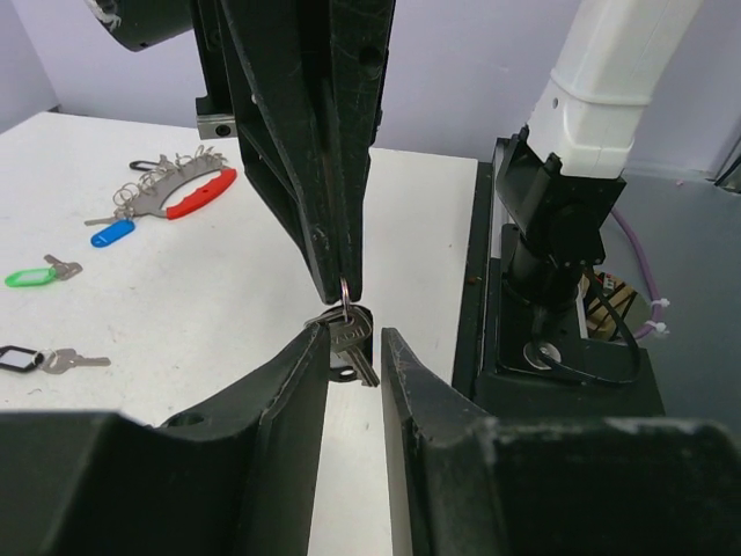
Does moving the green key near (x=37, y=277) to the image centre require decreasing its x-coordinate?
no
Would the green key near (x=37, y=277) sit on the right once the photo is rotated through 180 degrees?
yes
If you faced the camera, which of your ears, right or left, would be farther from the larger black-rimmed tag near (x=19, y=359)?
left
